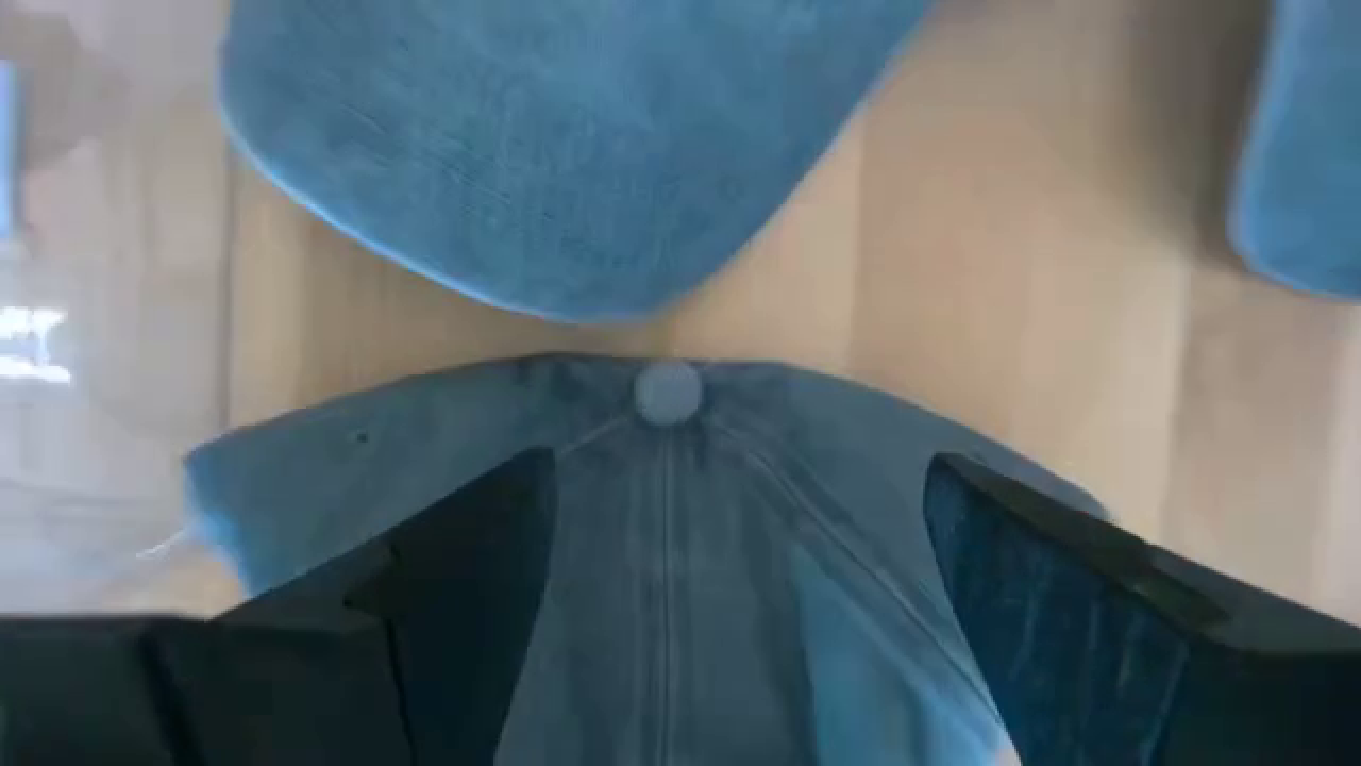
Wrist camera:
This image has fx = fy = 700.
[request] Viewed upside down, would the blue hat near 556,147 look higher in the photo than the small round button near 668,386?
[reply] no
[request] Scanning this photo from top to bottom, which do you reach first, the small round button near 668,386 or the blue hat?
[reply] the blue hat
